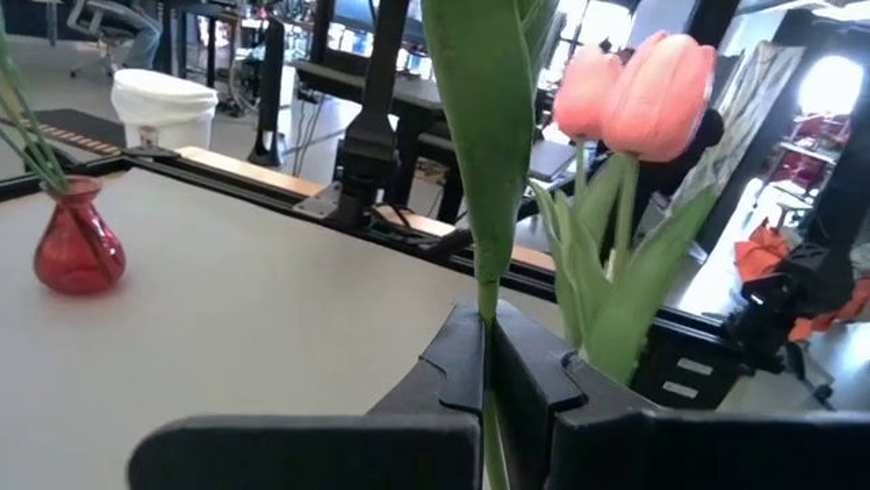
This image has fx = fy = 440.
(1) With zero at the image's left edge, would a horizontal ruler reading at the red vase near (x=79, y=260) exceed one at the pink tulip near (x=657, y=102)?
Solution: no
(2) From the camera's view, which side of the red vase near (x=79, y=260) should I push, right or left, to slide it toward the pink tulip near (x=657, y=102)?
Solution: left
